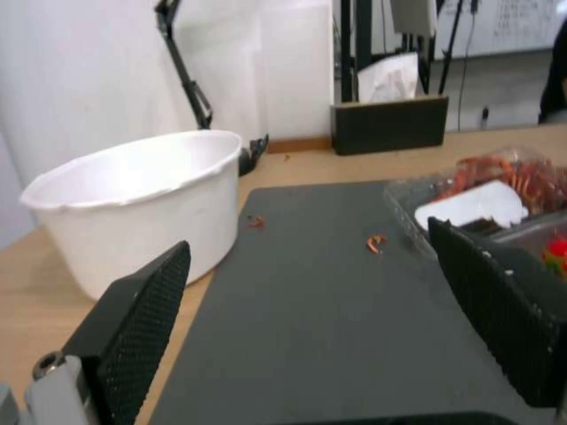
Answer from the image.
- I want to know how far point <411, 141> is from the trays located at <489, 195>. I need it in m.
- About 0.287 m
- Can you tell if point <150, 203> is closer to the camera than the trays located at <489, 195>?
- Yes
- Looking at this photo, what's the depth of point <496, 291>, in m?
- About 0.081 m
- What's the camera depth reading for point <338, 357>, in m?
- About 0.217 m
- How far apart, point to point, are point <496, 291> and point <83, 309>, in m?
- About 0.357 m
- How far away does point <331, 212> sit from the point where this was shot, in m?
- About 0.402 m
